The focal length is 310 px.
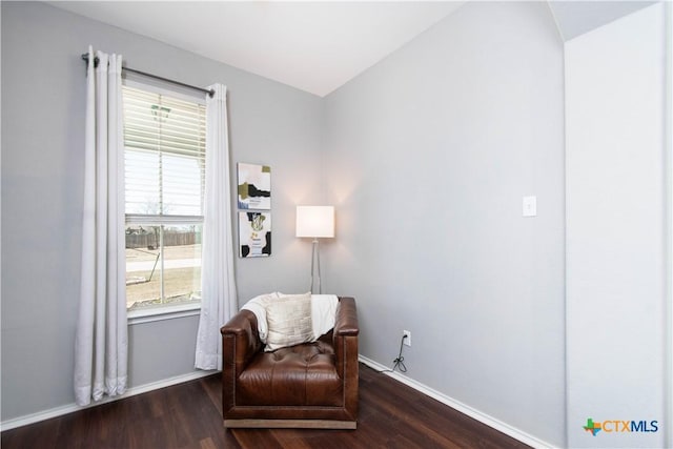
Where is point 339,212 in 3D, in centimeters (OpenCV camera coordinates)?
(3, -12, 333)

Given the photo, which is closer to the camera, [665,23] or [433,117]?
[665,23]

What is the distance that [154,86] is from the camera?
8.23 ft

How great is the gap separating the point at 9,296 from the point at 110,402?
99 cm

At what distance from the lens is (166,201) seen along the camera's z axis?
258 centimetres

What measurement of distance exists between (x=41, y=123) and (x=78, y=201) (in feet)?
1.81

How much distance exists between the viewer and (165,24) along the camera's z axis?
234cm

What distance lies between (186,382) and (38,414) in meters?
0.90

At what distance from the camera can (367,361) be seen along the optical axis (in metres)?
2.96

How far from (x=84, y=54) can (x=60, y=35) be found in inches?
7.0

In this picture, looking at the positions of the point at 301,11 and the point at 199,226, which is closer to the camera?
the point at 301,11

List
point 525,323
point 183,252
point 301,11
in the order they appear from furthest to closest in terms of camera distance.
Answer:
point 183,252 → point 301,11 → point 525,323

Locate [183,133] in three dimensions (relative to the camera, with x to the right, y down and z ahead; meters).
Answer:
(-1.33, -0.80, 2.69)

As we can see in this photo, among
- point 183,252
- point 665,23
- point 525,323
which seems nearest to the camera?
point 665,23

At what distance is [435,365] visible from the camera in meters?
2.33

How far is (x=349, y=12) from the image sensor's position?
2201mm

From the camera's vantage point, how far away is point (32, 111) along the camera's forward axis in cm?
206

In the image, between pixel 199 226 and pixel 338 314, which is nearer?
pixel 338 314

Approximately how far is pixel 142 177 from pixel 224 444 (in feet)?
6.60

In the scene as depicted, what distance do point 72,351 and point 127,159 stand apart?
1439mm

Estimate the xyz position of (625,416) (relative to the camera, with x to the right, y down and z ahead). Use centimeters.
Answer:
(131, 87, 140)

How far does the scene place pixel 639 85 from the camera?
138cm

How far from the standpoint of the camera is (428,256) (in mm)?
2400
